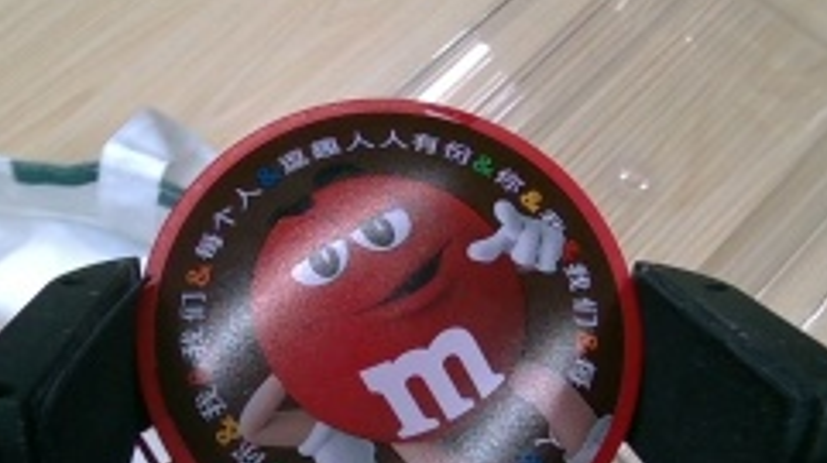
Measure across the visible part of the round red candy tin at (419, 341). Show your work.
Physical span: about 6.2 cm
Endpoints: (142, 341), (636, 341)
Apparent span = 636 - 142 = 494 px
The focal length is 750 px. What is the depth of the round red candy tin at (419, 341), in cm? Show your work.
Depth = focal length * physical span / apparent span = 750 * 6.2 / 494 = 9.4 cm
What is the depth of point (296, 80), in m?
0.370
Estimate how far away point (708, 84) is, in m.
0.360
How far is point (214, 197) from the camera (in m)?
0.098
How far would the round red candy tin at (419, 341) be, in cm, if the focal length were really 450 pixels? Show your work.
Depth = focal length * physical span / apparent span = 450 * 6.2 / 494 = 5.6 cm
